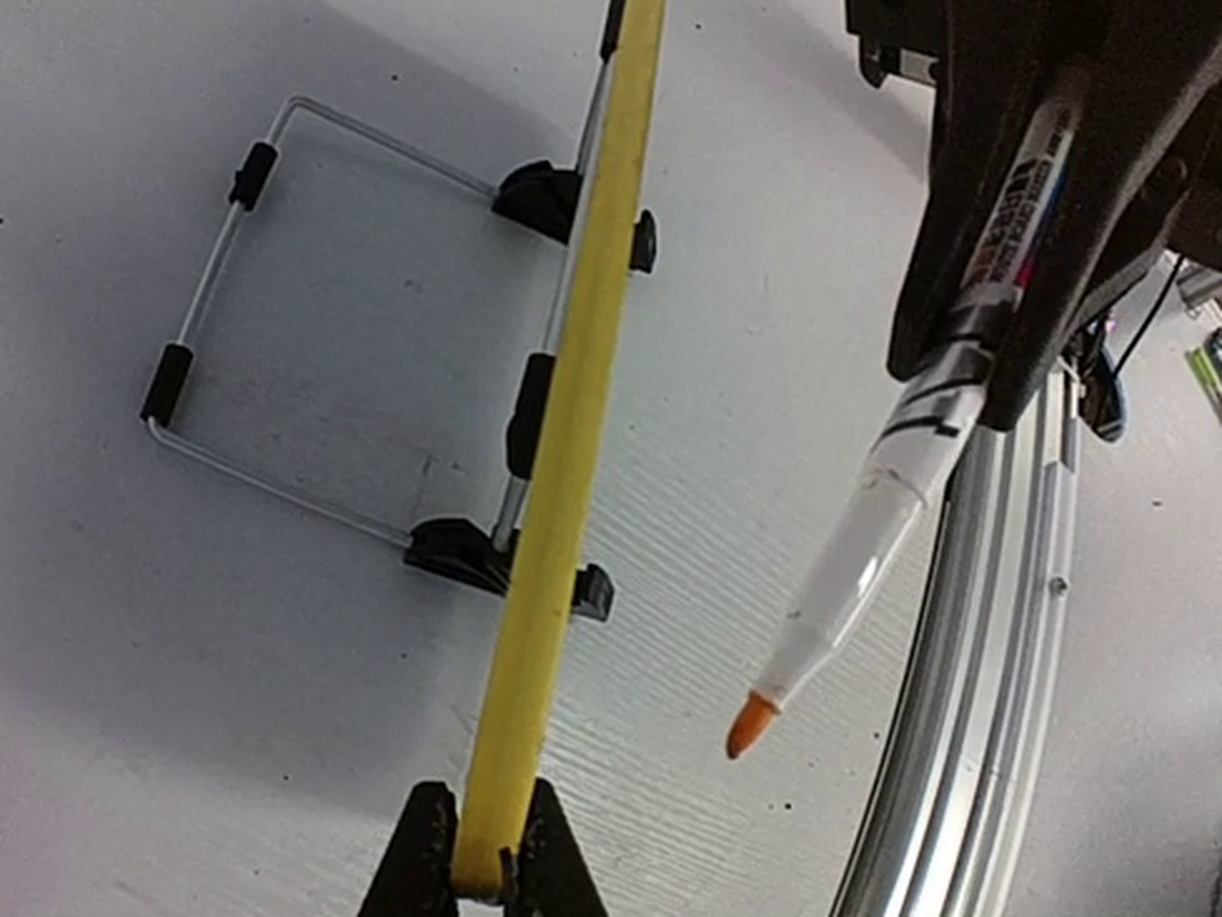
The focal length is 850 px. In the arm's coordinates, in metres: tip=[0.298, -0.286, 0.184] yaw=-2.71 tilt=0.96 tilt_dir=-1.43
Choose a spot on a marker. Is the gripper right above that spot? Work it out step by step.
Marker: pixel (915, 454)
Spot straight below the gripper: (277, 773)
Gap right in the picture ≈ 0.047 m
Gap up in the picture ≈ 0.041 m
Picture right, in the arm's axes = (cos(yaw), sin(yaw)) = (cos(-2.71), sin(-2.71)) = (-0.908, -0.418)
Picture up, in the arm's axes = (-sin(yaw), cos(yaw)) = (0.418, -0.908)
Move = gap right * picture right + gap up * picture up = 0.047 * (-0.908, -0.418) + 0.041 * (0.418, -0.908) = (-0.026, -0.057) m
Goal = tip + move = (0.298, -0.286) + (-0.026, -0.057) = (0.272, -0.343) m
Distance to move = sqrt((-0.026)^2 + (-0.057)^2) = 0.063 m
Lined up (within 0.02 m)? 0.063 >= 0.02, so no
